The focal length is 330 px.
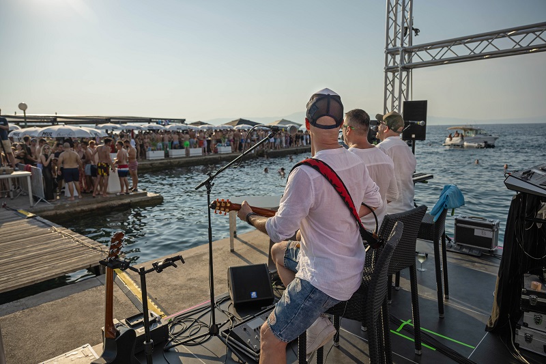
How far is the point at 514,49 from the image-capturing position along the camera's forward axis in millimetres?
8578

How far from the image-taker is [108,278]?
2.48 meters

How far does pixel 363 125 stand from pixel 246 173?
18.9 meters

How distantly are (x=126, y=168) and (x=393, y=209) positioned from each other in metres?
10.7

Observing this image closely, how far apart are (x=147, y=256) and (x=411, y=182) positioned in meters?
6.14

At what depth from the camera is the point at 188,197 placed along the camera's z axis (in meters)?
14.2

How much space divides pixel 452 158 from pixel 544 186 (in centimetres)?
3657

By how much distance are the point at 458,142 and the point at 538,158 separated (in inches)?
522

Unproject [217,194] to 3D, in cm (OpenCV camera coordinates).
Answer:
(-246, 57, 1477)

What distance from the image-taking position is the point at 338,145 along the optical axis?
2.00 metres

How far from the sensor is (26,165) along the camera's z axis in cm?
1104

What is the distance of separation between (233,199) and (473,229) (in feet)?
12.0

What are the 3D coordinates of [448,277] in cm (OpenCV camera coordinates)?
(228, 124, 435)

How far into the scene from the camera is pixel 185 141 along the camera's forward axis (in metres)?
25.2

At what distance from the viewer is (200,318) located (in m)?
3.48

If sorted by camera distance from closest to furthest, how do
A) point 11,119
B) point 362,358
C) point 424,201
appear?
point 362,358
point 424,201
point 11,119

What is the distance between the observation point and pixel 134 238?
912 cm

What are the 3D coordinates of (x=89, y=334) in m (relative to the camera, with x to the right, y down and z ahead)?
(-1.91, 1.59, 3.48)

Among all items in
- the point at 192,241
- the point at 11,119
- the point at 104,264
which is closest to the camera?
the point at 104,264

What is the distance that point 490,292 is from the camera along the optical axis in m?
3.91

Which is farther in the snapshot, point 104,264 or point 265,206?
point 265,206

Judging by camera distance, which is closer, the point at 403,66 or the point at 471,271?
the point at 471,271

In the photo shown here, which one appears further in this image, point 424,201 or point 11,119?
point 11,119
